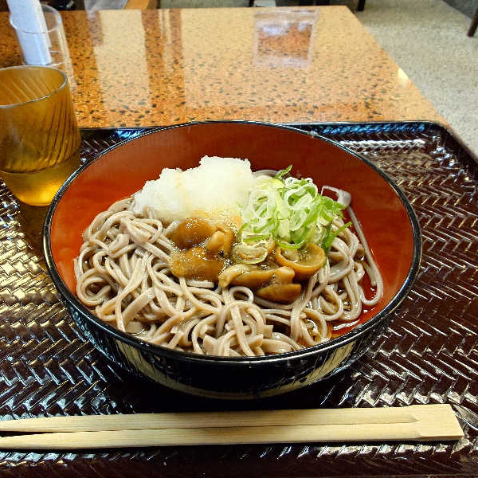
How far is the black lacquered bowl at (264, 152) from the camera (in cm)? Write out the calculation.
Edge pixels: (45, 258), (420, 258)
Physical span ≈ 22.5 cm
Span in the image = 420 - 45 = 375 px
Focal length ≈ 460 px
Depth = focal length * physical span / span in the image = 460 * 22.5 / 375 = 27.6 cm
